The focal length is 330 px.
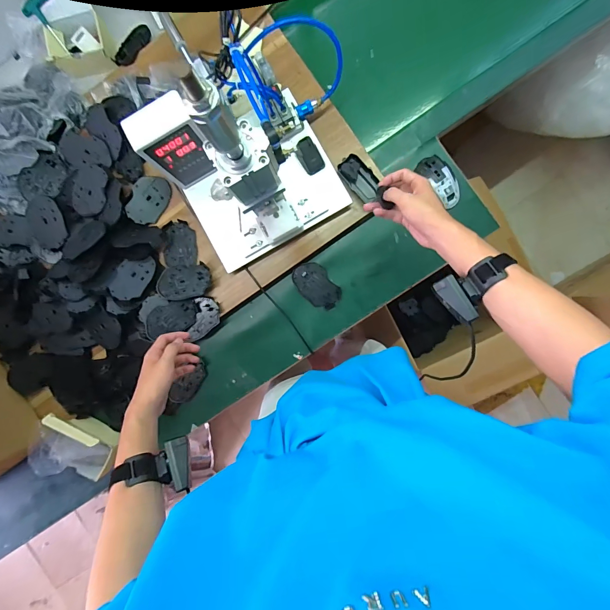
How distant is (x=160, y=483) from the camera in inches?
17.54

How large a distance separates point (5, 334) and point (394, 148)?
989mm

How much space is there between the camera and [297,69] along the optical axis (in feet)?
2.413

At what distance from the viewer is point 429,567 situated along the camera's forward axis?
0.216 m

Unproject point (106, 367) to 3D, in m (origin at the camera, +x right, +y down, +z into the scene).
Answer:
(-0.442, 0.140, 0.740)

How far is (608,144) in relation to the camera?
4.220 ft

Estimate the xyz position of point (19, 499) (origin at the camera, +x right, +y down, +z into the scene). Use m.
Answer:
(-0.716, 0.487, 0.832)

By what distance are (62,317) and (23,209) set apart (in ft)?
0.901

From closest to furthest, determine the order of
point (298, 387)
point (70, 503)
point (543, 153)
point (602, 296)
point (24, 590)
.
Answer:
1. point (298, 387)
2. point (70, 503)
3. point (602, 296)
4. point (543, 153)
5. point (24, 590)

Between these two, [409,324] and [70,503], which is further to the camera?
[409,324]

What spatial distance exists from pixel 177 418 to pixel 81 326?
296 mm

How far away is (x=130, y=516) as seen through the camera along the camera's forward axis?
1.337 feet

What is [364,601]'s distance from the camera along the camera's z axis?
0.197m

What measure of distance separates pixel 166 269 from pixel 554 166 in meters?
1.497

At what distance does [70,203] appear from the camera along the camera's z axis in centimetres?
74.1

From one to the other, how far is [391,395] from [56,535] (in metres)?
1.978

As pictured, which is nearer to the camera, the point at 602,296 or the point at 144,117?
the point at 144,117

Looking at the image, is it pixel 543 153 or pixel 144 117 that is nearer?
pixel 144 117

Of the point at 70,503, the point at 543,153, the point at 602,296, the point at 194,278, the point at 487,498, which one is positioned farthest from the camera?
the point at 543,153

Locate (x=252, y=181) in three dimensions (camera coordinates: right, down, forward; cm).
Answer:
(-6.5, -15.3, 41.2)

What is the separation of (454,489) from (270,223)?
0.549 meters

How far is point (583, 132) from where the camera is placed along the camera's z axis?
3.138ft

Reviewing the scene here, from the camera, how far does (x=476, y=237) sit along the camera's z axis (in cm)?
44.4
